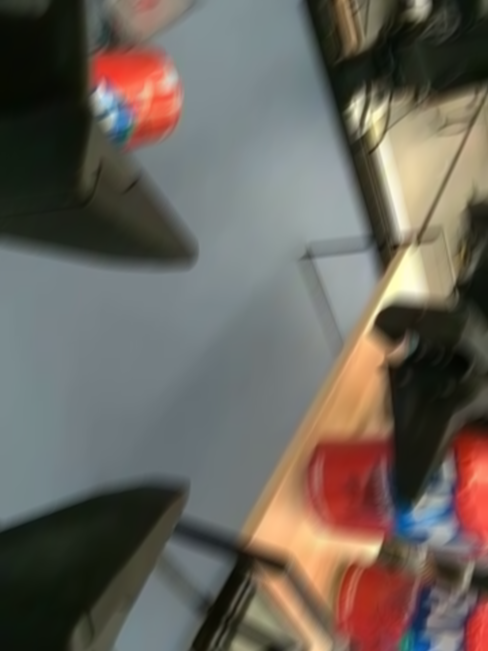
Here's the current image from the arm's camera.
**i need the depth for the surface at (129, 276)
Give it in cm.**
About 37.9 cm from the camera.

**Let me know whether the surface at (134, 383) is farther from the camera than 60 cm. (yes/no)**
no

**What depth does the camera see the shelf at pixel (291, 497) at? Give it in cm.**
The camera is 30.5 cm from the shelf at pixel (291, 497).

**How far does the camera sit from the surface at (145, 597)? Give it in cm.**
Depth: 38.1 cm.

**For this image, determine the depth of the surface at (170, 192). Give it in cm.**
Depth: 41.9 cm.

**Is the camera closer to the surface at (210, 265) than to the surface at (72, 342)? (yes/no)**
no

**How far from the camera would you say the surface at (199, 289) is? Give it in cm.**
The depth is 44.9 cm.

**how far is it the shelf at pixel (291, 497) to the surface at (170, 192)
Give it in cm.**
Roughly 29.0 cm.

